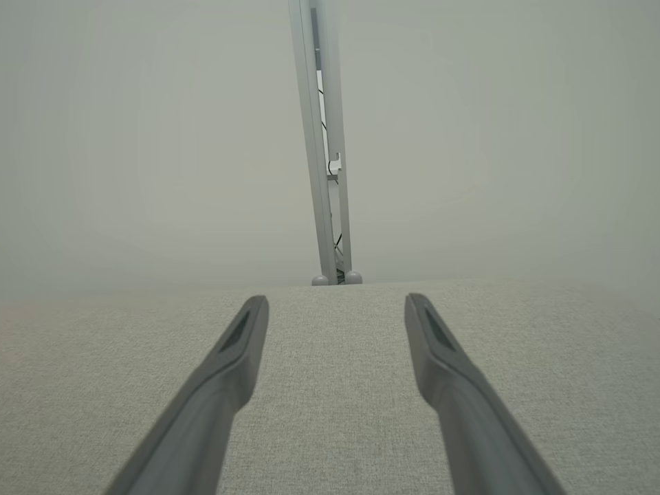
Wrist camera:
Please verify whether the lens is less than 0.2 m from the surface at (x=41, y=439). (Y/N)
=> N
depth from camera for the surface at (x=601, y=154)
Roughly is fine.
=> about 65 cm
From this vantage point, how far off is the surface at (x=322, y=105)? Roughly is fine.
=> about 67 cm
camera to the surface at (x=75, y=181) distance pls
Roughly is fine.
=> about 72 cm
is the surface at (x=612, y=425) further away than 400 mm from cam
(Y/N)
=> N
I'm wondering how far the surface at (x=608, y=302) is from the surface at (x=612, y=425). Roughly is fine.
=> about 20 cm
